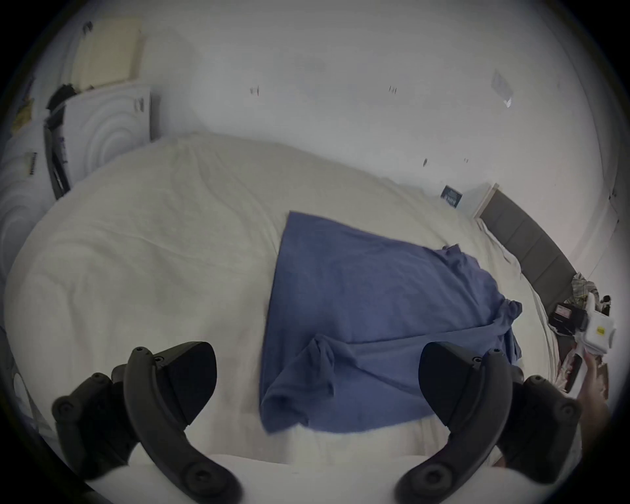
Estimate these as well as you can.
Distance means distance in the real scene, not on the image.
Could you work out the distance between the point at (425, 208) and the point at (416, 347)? Approx. 0.605 meters.
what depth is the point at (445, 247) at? Approx. 0.417 meters.
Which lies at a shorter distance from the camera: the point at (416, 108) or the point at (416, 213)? The point at (416, 213).
